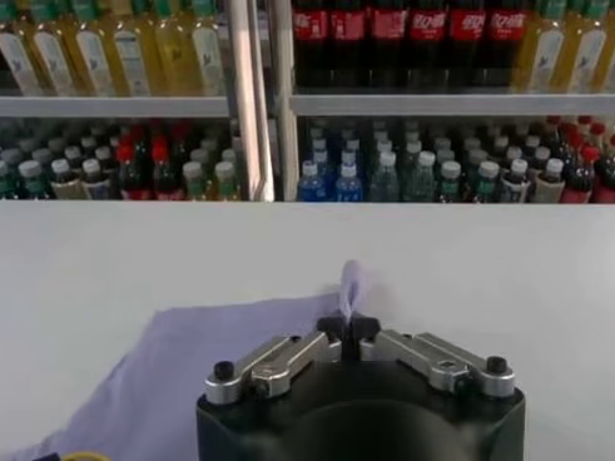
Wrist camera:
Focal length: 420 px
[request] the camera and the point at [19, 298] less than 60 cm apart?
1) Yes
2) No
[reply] 1) Yes
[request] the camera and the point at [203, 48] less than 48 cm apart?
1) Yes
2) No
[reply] 2) No
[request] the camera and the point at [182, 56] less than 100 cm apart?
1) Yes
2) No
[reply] 1) Yes
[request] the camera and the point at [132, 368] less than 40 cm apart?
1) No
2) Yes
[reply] 2) Yes
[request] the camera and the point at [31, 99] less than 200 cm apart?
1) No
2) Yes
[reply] 2) Yes
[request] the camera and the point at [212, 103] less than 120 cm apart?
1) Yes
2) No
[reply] 1) Yes
